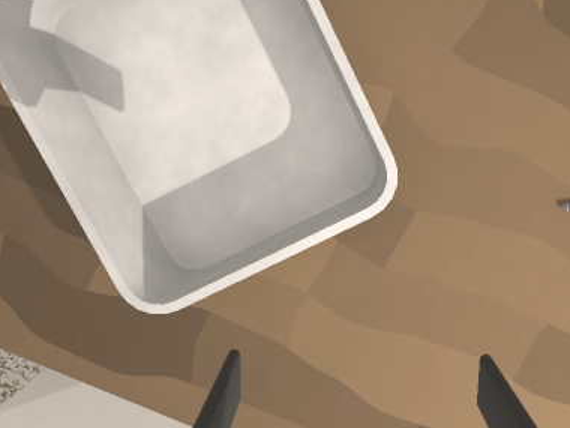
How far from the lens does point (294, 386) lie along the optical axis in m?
0.338

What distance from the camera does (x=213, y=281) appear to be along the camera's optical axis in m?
0.259

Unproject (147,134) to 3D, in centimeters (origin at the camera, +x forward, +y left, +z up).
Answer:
(30.9, 10.1, 6.1)

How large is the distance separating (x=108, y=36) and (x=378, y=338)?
30.9 centimetres

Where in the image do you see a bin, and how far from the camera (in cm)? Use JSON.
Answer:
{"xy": [183, 83], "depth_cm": 29.8}

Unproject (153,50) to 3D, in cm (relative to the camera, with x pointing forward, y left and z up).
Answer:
(29.6, 9.5, 12.1)

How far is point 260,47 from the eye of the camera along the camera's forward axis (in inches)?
11.23

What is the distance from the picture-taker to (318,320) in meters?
0.325

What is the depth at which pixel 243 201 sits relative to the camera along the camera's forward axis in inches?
12.20

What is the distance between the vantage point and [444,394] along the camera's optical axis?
1.061ft

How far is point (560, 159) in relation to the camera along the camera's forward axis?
275 millimetres

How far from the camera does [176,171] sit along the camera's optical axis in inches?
12.29

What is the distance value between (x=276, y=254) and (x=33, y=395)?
591mm
